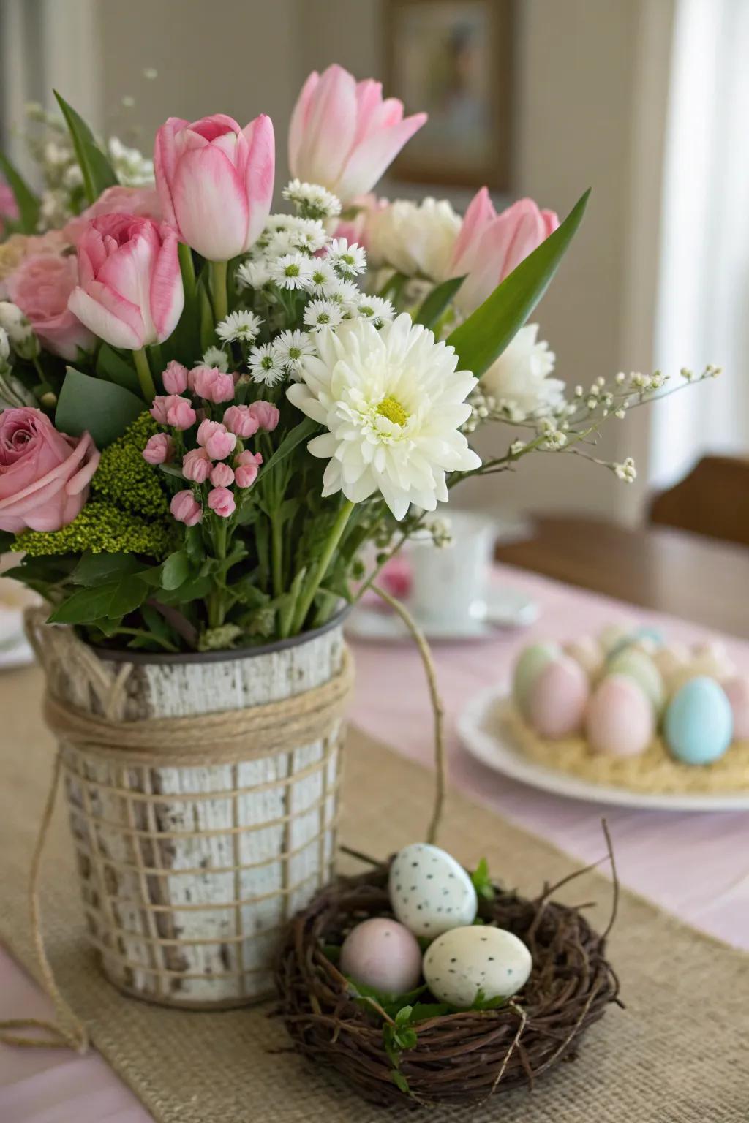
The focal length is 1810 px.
[request] How far does the white speckled egg seen at 476,965 lie from the point of view of this shot?
A. 82.9 centimeters B. 41.9 centimeters
[reply] A
[request] distance camera the white plate seen at 472,629
A. 62.6 centimeters B. 133.6 centimeters
[reply] B
[request] Estimate, in the real 3D scene, the distance from the pink egg seen at 619,718 to the white speckled egg seen at 476,965.
A. 13.8 centimeters B. 54.4 centimeters C. 27.4 centimeters D. 107.7 centimeters
[reply] C
[request] Is the blue speckled egg seen at 698,722 in excess of 70 centimeters from the lens?
A. Yes B. No
[reply] A
[request] From where this photo was taken, how far away is the pink egg seen at 619,718?
A. 167.5 centimeters B. 106.8 centimeters
[reply] B
[request] Compute the depth of the surface at 372,379 in camera coordinates.
A. 76.8 centimeters B. 52.6 centimeters
[reply] A
[request] The bird nest — depth?
A. 45.0 centimeters B. 25.5 centimeters C. 79.5 centimeters D. 140.4 centimeters
[reply] C
[request] What's the range from the camera to the surface at 431,256?
A. 61.3 centimeters B. 89.8 centimeters
[reply] B
